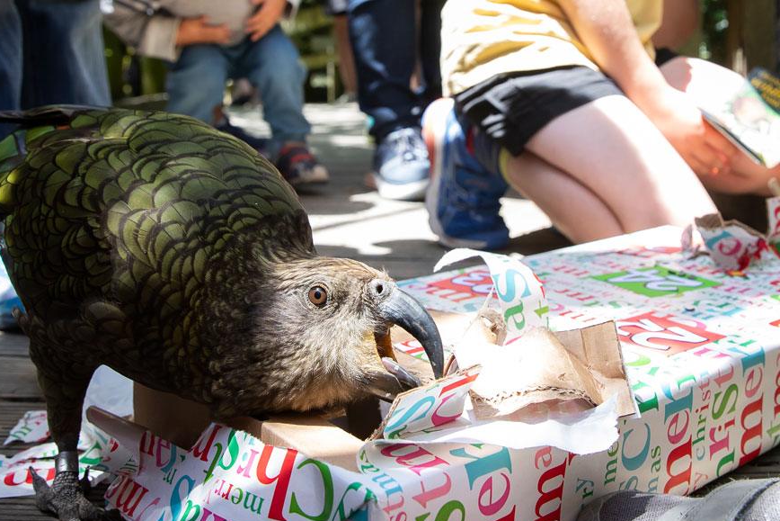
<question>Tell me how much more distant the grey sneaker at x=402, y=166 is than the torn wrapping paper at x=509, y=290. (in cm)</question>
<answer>95.6 centimetres.</answer>
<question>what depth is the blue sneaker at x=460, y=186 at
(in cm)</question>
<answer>Close to 156.0 centimetres.</answer>
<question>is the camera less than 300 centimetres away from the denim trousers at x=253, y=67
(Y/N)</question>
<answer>Y</answer>
